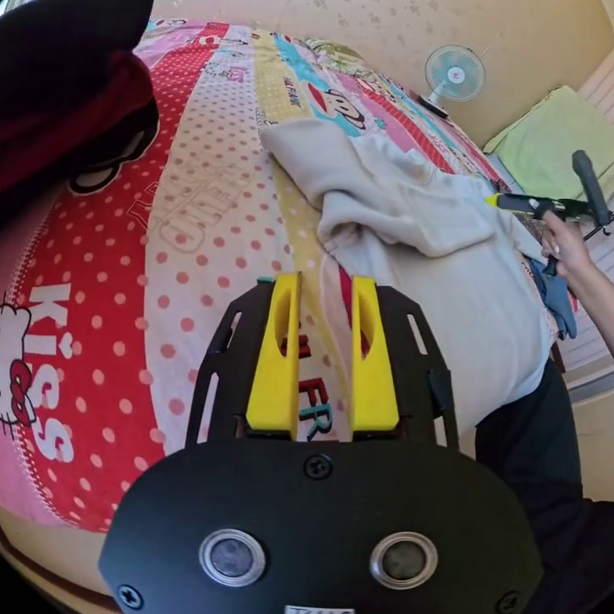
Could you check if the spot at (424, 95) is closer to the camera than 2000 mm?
yes
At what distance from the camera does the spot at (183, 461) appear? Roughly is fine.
approx. 51 mm
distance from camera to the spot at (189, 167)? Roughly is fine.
approx. 188 mm
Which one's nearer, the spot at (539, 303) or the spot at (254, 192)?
the spot at (254, 192)
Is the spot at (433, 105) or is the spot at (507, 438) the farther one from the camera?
the spot at (433, 105)
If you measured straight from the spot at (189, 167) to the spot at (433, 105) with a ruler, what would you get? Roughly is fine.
approx. 1497 mm
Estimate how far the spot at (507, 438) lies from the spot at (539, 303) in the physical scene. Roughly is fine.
approx. 300 mm
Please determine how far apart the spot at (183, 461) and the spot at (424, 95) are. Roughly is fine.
approx. 1851 mm
